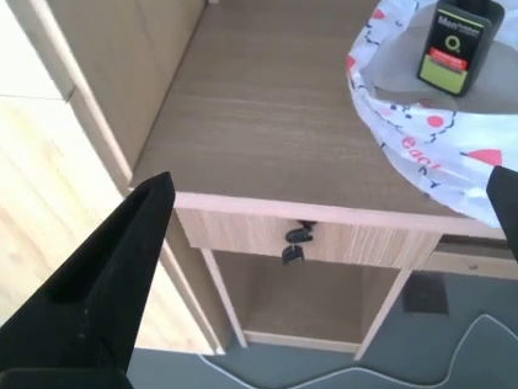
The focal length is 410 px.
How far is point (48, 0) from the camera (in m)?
0.262
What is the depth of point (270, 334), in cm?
89.6
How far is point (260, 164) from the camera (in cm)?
41.7
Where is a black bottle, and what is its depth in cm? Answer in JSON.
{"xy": [468, 15], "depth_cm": 40.1}
